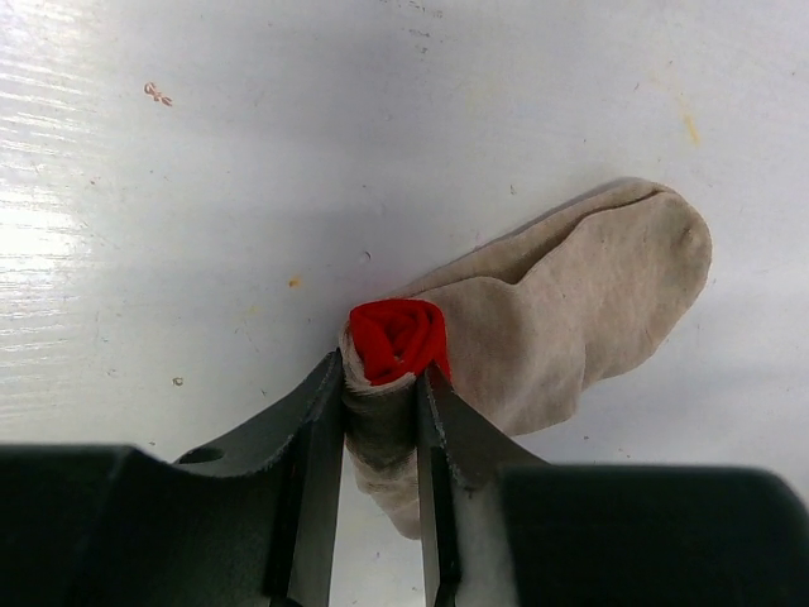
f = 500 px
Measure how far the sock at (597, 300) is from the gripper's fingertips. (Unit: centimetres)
8.4
